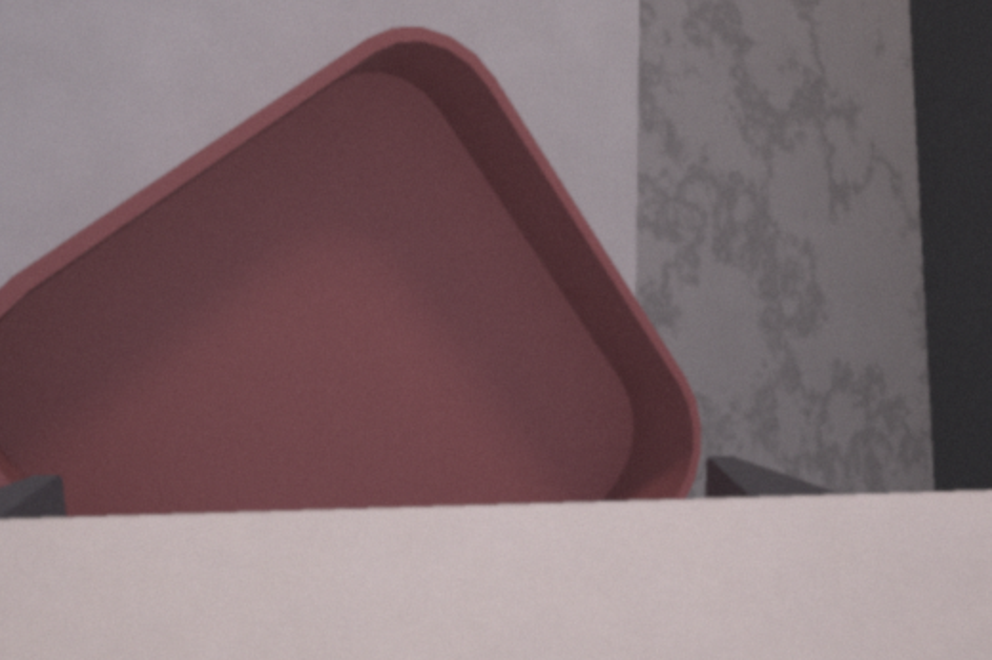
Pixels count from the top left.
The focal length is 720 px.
The bin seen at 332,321, relative to the gripper: left side or right side?
left
For alignment with point 281,344, is a rightward move of the end effector required? Return a boolean.
False
teleop check: sideways distance from claw to point 617,483, in cm? Digits only. Count right as positive.
12.3
Advance the TCP 50 cm along its approach direction: would it remain short of the bin? Return a boolean.
False
